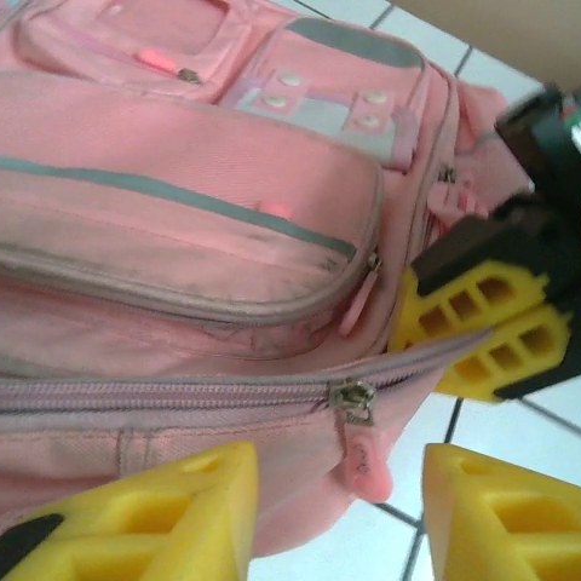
[request] If a tool sweeps the grey-green strip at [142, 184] leftward in the camera image, does the grey-green strip get closer to the zip slider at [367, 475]?
[reply] no
[request] If this shot were printed on clear film and looked at from the back, would the zip slider appear on the left or right of the grey-green strip?
[reply] left
[request] Would the part of the backpack at [142, 251] survive a crop that discards the right half of the image?
[reply] yes
[request] If you pull the backpack at [142, 251] toward the centre of the photo, on which side of it are you, right or left?
[reply] right
